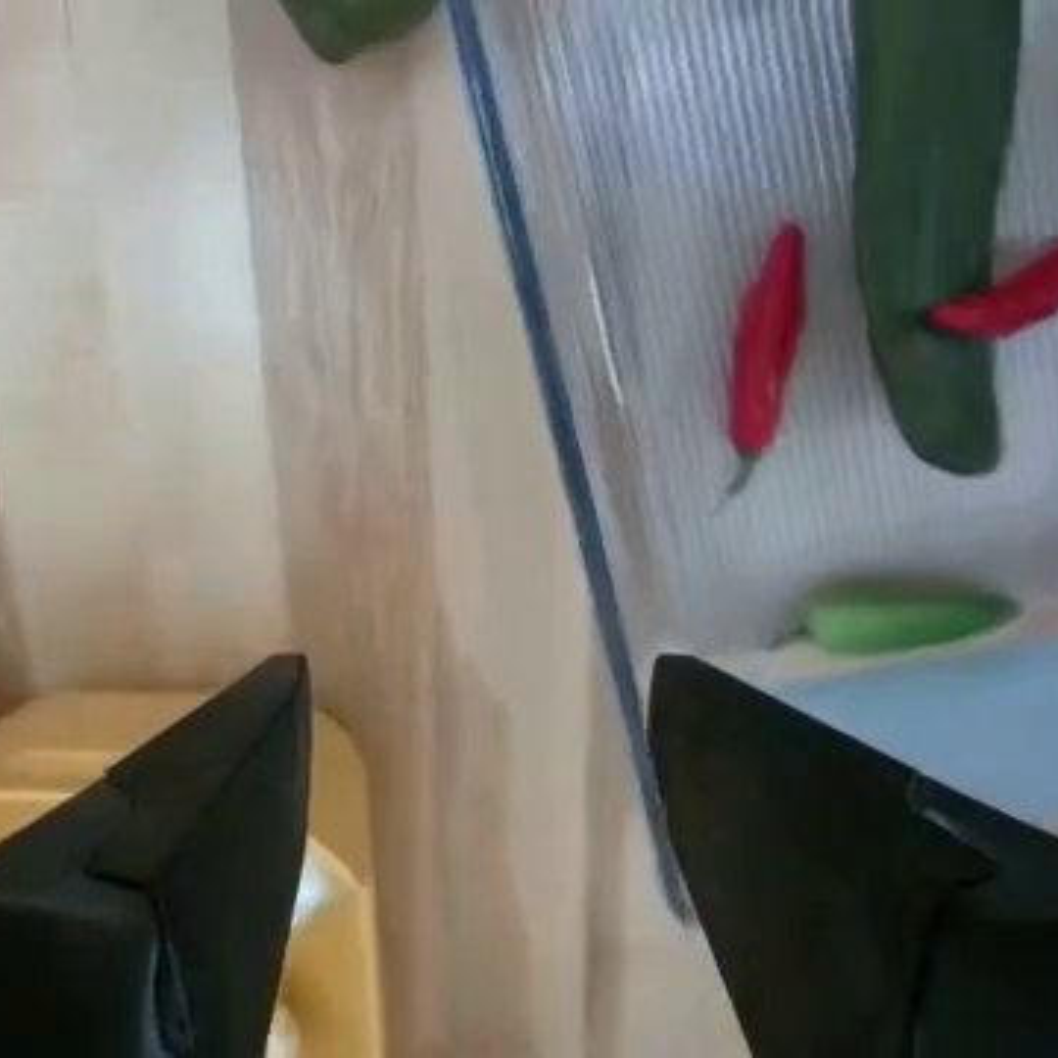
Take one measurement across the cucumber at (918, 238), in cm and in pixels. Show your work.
Real span ~ 3.0 cm
Edge pixels: (856, 238), (994, 238)
Apparent span = 994 - 856 = 138 px
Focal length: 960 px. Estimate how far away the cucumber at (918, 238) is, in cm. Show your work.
Depth = focal length * real span / apparent span = 960 * 3.0 / 138 = 20.9 cm
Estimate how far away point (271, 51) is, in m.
0.244
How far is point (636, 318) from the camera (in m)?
0.253
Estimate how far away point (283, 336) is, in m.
0.267
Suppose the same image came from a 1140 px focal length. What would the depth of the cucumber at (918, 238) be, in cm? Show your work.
Depth = focal length * real span / apparent span = 1140 * 3.0 / 138 = 24.8 cm
